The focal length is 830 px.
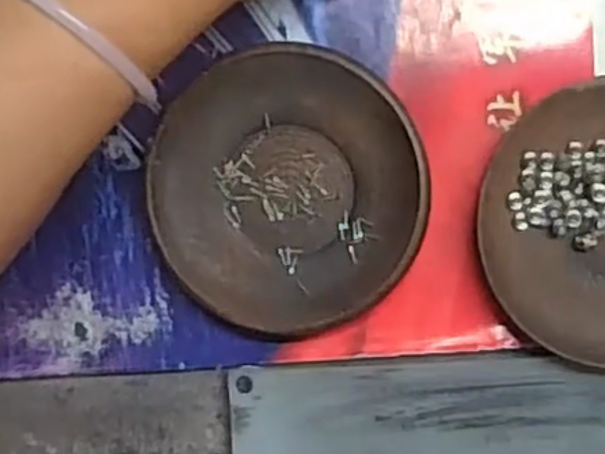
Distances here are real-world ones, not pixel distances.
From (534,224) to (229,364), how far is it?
0.143 meters

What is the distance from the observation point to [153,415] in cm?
37.2

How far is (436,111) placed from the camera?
35.0 centimetres

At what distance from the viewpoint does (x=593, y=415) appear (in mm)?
337

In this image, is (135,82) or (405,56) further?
(405,56)

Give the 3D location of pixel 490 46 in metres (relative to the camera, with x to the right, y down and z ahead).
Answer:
(0.078, -0.074, 0.345)

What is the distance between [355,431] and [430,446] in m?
0.033

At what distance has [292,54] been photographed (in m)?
0.344

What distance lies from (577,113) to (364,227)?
0.325ft

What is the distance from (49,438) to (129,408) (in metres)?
0.039

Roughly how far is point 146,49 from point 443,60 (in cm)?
12.3

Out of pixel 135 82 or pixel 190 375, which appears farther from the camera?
pixel 190 375

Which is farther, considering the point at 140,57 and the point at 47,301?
the point at 47,301

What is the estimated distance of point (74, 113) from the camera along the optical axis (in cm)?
28.3

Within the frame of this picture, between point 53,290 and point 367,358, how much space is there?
0.139m

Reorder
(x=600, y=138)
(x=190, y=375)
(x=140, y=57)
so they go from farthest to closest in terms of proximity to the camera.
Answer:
(x=190, y=375) > (x=600, y=138) > (x=140, y=57)

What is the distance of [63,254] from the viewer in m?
0.373

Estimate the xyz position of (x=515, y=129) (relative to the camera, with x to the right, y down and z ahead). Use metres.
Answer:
(0.087, -0.039, 0.337)

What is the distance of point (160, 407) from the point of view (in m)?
0.371

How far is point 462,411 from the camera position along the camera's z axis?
34.6cm

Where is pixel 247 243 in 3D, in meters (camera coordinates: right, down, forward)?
(-0.022, 0.007, 0.356)

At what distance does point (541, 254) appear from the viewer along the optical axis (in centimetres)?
33.9

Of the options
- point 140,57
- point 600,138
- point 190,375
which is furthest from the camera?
point 190,375
